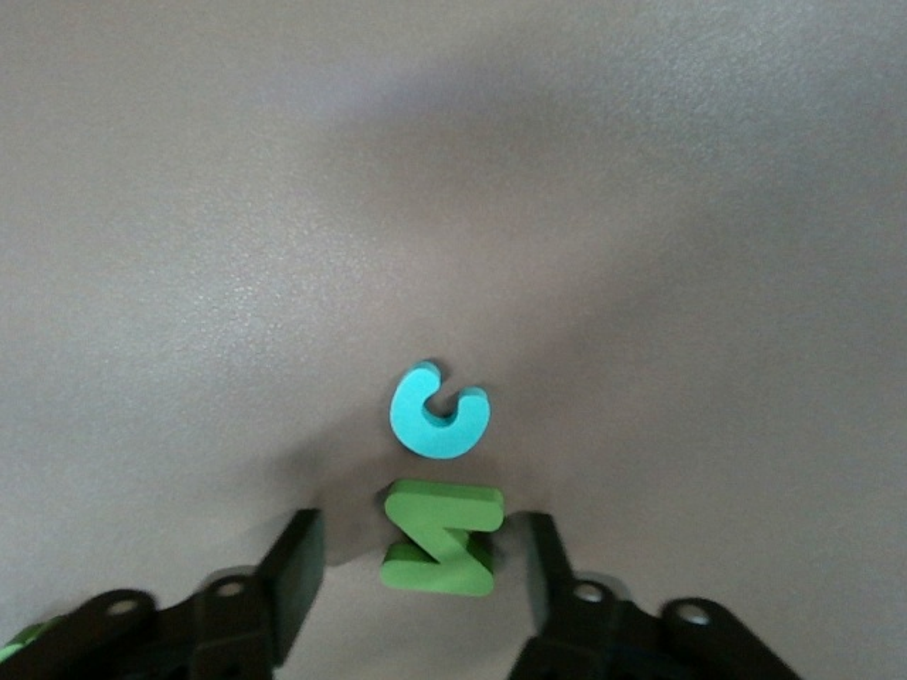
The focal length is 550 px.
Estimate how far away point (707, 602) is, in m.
0.11
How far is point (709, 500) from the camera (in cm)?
15.6
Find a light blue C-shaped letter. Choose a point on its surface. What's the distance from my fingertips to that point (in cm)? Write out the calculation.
Where the fingertips would meet: pixel (423, 553), depth ~ 16.4 cm
Light blue C-shaped letter: pixel (435, 438), depth ~ 14.0 cm
Ahead = object depth - fingertip depth = 14.0 - 16.4 = -2.4 cm
Right of the fingertips ~ 0.5 cm
Down from the fingertips ~ -3.9 cm
Distance = sqrt(ahead**2 + right**2 + down**2) = sqrt((-2.4)**2 + 0.5**2 + (-3.9)**2) = 4.6 cm
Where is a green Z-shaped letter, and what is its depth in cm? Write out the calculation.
Location: (435, 513)
Edges: (437, 591), (447, 484)
Size in the image = sqrt((447 - 437)**2 + (591 - 484)**2) = 107 px
Physical size ~ 3.1 cm
Distance = focal length * physical size / size in the image = 550 * 3.1 / 107 = 15.9 cm
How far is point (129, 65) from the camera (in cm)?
13.2
